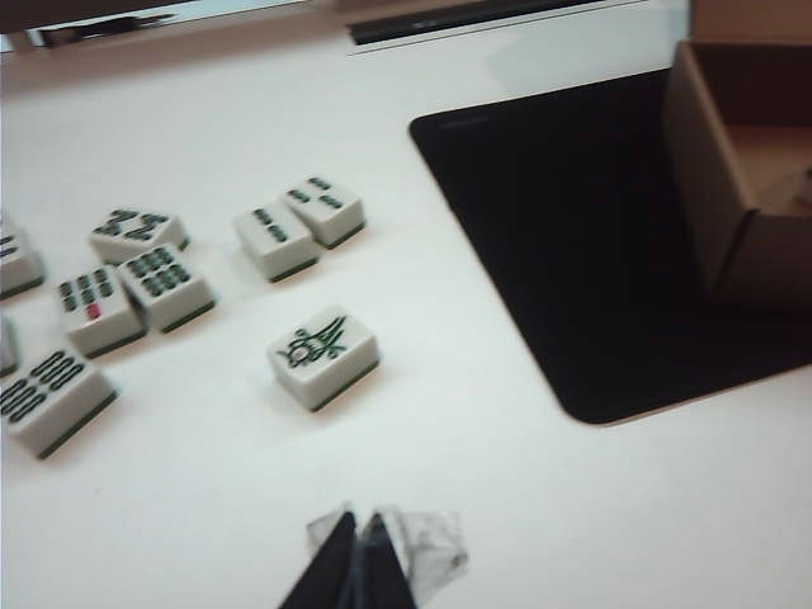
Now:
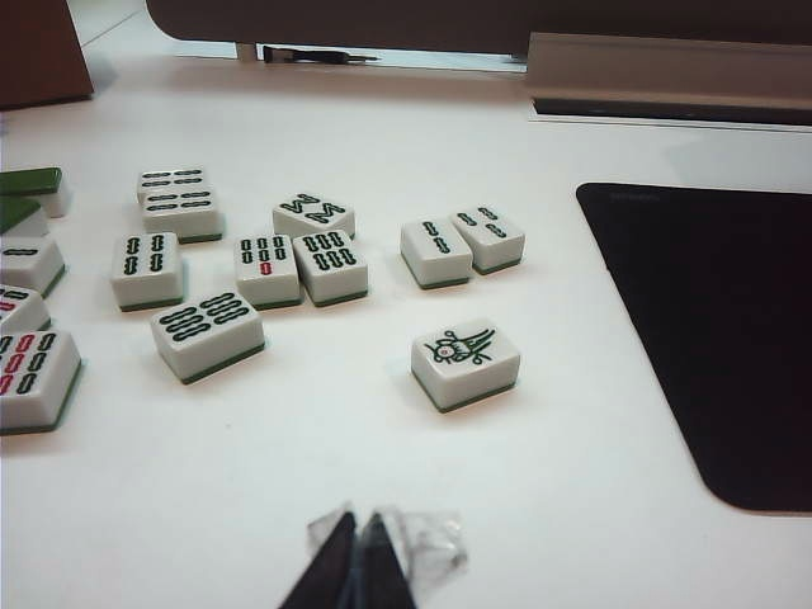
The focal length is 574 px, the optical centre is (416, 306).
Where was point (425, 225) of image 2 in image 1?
[257, 213]
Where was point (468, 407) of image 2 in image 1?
[338, 399]
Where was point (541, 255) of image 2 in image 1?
[385, 212]
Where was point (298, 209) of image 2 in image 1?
[116, 230]
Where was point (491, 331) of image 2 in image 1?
[342, 319]
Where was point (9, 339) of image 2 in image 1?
out of view
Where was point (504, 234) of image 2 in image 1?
[340, 203]
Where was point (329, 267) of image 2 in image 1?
[161, 290]
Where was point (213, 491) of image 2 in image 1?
[98, 568]
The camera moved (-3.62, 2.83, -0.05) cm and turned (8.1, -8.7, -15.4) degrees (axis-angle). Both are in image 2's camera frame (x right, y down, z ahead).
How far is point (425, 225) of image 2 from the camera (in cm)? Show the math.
Match in image 1: (257, 213)
Lens distortion: small
Corrected for the turn = (257, 213) rotated by (-8.1, 8.7, 15.4) degrees = (367, 270)
Shift in x = 367 - 425 = -58 px
Pixels from centre = 367 - 416 = -49 px
Depth = (focal length * move right - pixels from centre * move ahead) / shift = (574 * (-3.62) - (-49) * (-0.05)) / (-58) = (-2077.88 - 2.45) / (-58) = -2080.33 / (-58) = 35.9 cm
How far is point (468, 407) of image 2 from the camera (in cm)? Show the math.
Match in image 1: (338, 399)
Lens distortion: small
Corrected for the turn = (338, 399) rotated by (-8.1, 8.7, 15.4) degrees = (390, 469)
Shift in x = 390 - 468 = -78 px
Pixels from centre = 390 - 416 = -26 px
Depth = (focal length * move right - pixels from centre * move ahead) / shift = (574 * (-3.62) - (-26) * (-0.05)) / (-78) = (-2077.88 - 1.3) / (-78) = -2079.18 / (-78) = 26.7 cm
